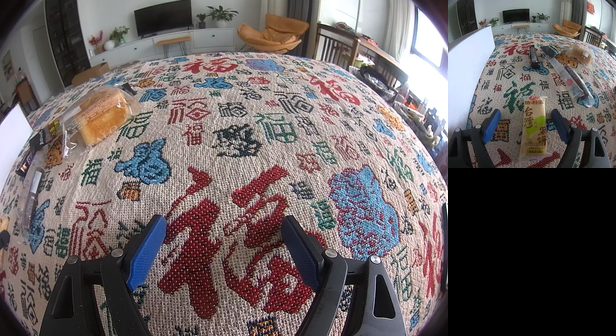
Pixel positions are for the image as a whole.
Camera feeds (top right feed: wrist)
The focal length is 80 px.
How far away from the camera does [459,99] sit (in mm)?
82

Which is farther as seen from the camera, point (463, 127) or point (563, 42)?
point (563, 42)

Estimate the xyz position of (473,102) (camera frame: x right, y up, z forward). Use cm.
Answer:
(-11.1, -3.4, 11.8)

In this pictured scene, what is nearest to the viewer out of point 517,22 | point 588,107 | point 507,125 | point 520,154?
point 520,154

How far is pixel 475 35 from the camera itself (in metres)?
0.12

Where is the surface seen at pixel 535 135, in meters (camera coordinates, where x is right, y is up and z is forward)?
(0.005, -0.061, 0.080)

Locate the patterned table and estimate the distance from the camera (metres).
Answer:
(511,72), 0.175 metres

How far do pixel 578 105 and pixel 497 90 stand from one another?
155 mm

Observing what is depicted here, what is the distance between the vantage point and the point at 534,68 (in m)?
0.18

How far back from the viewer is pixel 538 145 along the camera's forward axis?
72mm

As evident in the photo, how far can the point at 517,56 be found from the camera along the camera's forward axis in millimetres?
223

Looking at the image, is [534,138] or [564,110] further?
[564,110]

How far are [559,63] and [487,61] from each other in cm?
20.0

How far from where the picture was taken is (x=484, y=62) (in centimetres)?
18.3

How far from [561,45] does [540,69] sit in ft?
0.45

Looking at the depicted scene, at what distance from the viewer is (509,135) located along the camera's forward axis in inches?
3.56

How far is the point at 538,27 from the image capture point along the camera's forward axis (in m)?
2.09

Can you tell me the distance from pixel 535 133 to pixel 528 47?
0.27 m
